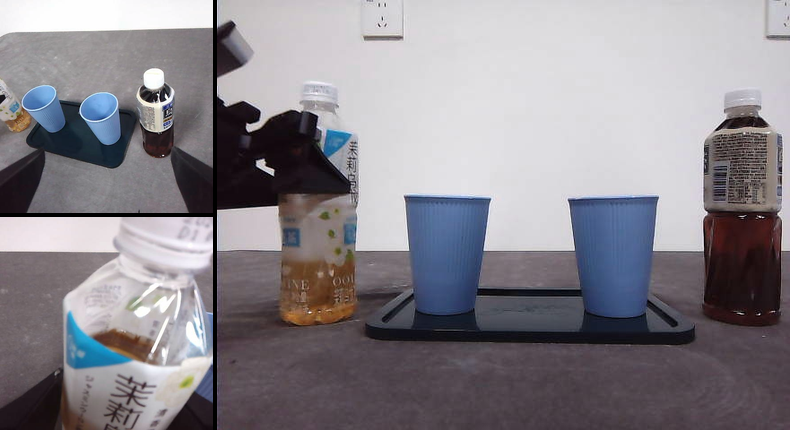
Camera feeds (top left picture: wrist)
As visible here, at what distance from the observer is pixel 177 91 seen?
1.776ft

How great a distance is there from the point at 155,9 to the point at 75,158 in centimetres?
58.5

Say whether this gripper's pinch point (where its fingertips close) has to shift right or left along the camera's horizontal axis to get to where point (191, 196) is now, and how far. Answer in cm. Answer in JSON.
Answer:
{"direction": "right", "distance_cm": 4.0}

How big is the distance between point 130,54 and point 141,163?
1.323ft

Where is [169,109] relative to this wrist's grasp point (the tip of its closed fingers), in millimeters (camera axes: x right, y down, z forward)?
(99, -25, 196)

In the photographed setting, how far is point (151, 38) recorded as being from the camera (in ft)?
2.41

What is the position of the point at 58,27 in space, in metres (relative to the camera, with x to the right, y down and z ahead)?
(-0.213, -0.354, 0.896)

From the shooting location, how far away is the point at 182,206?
1.187 feet

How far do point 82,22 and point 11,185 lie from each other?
851 mm

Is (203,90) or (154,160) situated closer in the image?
(154,160)

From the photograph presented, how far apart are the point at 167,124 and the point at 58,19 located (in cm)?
73.3

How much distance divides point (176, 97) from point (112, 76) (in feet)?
0.70

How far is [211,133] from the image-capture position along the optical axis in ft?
1.45

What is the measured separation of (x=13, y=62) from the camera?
82.4cm

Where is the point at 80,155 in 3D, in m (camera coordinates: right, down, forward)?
(-0.062, 0.114, 0.469)

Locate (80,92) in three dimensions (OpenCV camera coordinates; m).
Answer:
(-0.081, -0.045, 0.622)

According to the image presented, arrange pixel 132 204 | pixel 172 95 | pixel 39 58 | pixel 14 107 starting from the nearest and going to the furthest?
pixel 172 95
pixel 132 204
pixel 14 107
pixel 39 58

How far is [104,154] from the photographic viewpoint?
0.46 m

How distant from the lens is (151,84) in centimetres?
29.7

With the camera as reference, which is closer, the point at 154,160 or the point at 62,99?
the point at 154,160

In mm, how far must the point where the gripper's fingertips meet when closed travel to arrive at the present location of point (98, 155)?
347

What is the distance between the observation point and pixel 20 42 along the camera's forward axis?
930 mm

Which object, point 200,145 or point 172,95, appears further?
point 200,145

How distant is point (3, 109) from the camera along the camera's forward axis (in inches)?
19.93

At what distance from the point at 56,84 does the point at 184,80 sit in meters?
0.40

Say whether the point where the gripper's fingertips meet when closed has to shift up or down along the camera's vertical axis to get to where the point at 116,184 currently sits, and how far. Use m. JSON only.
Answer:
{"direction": "down", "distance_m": 0.130}

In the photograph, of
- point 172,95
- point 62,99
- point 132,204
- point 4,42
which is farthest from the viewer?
point 4,42
